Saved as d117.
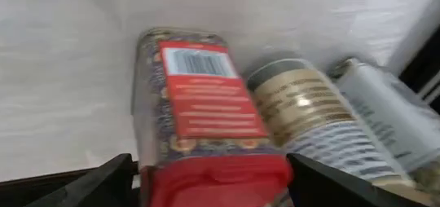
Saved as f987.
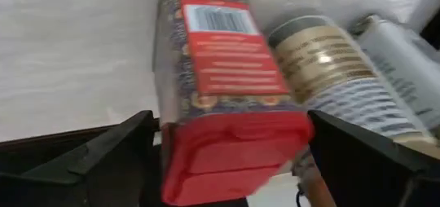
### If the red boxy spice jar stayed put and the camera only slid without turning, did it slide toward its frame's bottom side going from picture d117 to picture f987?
yes

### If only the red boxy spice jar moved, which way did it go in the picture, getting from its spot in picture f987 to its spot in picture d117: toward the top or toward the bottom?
toward the bottom

